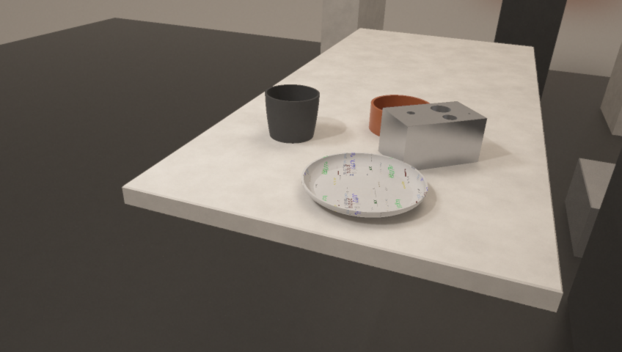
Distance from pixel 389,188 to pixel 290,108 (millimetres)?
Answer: roughly 213 mm
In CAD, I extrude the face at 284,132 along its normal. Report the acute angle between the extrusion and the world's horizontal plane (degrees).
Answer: roughly 8 deg
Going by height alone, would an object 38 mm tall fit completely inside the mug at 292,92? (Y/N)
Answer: Y
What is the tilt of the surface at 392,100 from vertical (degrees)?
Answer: roughly 0 deg
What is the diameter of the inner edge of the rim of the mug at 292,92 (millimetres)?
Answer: roughly 85 mm
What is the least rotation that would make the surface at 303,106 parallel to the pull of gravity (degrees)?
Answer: roughly 2 deg
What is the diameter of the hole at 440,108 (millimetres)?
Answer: roughly 32 mm
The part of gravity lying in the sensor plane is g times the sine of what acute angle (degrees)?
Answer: roughly 62 deg
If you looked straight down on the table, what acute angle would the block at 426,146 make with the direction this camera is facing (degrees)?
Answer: roughly 70 deg
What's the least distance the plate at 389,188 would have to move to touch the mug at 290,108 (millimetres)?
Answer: roughly 94 mm
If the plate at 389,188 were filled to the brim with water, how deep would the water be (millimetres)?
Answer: roughly 16 mm
